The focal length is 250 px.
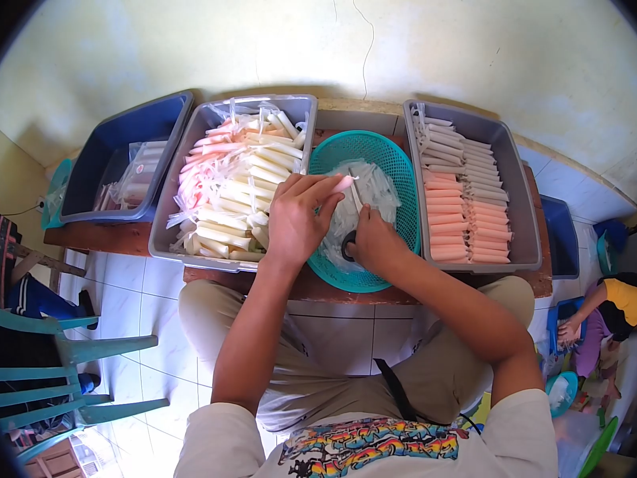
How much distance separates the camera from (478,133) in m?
0.50

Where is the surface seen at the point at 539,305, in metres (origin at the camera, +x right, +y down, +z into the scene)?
(1.016, 0.292, 0.742)

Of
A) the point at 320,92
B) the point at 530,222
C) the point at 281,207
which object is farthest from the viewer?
the point at 320,92

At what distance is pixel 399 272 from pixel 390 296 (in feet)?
0.49

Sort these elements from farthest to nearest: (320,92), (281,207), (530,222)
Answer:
(320,92)
(530,222)
(281,207)

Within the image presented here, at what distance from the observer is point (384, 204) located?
496 millimetres

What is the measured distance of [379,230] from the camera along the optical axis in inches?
15.18

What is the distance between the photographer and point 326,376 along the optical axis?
44.3cm

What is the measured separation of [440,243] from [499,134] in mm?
396

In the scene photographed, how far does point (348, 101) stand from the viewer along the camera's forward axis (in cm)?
56.6

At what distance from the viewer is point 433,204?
48.3cm

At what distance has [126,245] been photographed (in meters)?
0.56

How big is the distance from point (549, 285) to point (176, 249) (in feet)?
3.18

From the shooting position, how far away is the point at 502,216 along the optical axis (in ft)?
1.54

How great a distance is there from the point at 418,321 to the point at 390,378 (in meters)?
0.30

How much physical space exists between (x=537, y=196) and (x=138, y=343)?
141.5cm

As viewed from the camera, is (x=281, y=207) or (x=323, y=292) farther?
(x=323, y=292)

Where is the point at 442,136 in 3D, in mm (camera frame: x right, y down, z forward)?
(281, -237, 473)

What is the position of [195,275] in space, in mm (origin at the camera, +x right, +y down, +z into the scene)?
(-282, 81, 505)

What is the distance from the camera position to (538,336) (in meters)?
0.69

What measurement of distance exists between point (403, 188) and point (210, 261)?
394 mm

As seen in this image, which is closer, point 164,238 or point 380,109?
point 164,238
